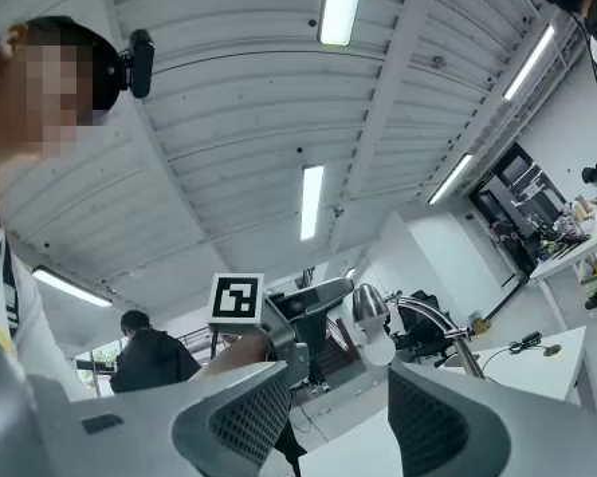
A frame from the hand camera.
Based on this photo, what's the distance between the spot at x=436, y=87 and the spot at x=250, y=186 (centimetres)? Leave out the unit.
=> 246.8
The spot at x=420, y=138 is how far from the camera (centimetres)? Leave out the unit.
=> 240.5
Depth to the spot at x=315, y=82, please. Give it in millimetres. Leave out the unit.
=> 1558
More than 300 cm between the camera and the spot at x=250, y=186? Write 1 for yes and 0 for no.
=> 0
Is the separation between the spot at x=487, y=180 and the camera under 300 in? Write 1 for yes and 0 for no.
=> 1
